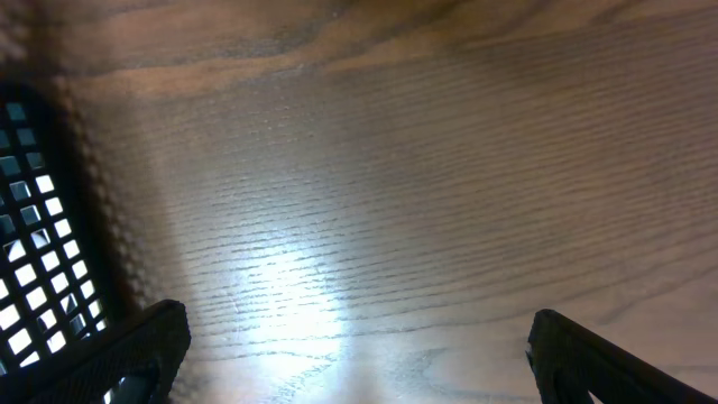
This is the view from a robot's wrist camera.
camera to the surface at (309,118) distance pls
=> around 20.0 cm
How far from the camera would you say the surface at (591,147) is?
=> around 20.2 cm
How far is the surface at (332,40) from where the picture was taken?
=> around 18.9 cm
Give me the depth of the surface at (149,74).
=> around 19.5 cm
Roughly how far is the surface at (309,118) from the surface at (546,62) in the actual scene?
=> around 13.0 cm
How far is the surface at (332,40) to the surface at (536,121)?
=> around 11.9 cm
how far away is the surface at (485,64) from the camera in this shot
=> around 19.1 cm
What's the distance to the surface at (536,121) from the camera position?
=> around 19.9 cm
